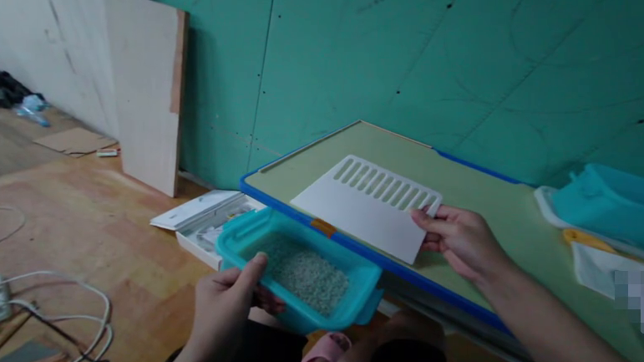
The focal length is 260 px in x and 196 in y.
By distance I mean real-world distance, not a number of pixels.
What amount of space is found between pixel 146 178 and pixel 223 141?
51.2 centimetres

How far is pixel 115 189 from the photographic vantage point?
117.9cm

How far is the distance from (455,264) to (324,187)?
19.0 centimetres

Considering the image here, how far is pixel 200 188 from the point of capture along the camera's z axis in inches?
54.62

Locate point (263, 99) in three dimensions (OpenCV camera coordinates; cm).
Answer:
(-18.9, -34.3, 81.3)

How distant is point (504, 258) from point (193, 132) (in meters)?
1.206

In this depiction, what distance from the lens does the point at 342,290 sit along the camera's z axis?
1.239 feet

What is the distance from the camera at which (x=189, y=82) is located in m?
0.913

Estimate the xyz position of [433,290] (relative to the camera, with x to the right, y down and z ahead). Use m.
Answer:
(0.134, 0.175, 0.325)

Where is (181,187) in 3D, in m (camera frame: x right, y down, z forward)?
(-0.753, 0.047, 1.365)

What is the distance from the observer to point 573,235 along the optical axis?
45.8cm

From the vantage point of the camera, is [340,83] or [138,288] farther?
[138,288]

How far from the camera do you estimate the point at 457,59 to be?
0.515 metres

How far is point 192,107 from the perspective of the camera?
101.0cm

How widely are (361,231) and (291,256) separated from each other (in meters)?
0.128

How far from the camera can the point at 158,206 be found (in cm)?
116.5

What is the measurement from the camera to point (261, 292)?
282 mm

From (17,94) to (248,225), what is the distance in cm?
241.2

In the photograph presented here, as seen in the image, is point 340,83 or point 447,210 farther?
point 340,83

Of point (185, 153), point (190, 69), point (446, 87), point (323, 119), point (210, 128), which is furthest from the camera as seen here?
point (185, 153)

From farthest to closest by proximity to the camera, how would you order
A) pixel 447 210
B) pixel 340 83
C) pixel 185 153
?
pixel 185 153
pixel 340 83
pixel 447 210

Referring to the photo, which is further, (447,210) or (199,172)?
(199,172)

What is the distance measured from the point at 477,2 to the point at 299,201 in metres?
0.543
